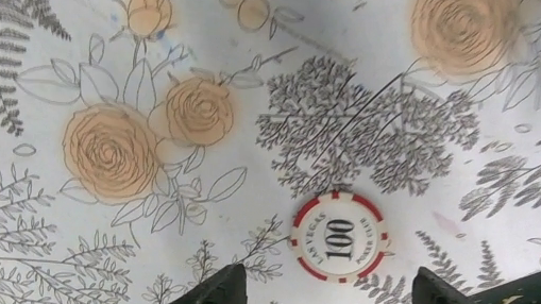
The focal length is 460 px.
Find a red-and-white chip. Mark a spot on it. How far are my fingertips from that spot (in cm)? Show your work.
Where the fingertips would meet: pixel (325, 276), depth ≈ 14.9 cm
Red-and-white chip: pixel (338, 239), depth ≈ 19.4 cm
Forward = object depth - fingertip depth = 19.4 - 14.9 = 4.5 cm
Right of the fingertips ≈ 0.5 cm
Down from the fingertips ≈ -1.0 cm
Straight-line distance = √(forward² + right² + down²) = √(4.5² + 0.5² + (-1.0)²) = 4.6 cm
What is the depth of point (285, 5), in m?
0.167
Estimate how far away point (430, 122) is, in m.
0.179
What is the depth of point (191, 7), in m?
0.168
